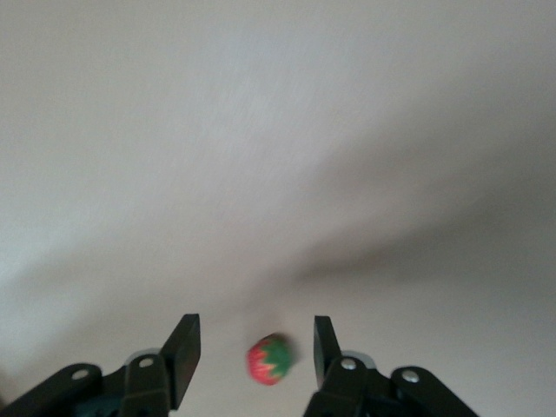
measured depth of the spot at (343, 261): 22.9cm.
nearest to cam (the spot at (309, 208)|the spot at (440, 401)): The spot at (440, 401).
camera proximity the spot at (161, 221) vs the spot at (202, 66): The spot at (202, 66).
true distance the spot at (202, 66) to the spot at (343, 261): 15.9cm.
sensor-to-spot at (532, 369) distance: 21.7cm.
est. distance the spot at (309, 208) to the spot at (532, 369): 17.9cm.
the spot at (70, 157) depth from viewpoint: 25.6cm.
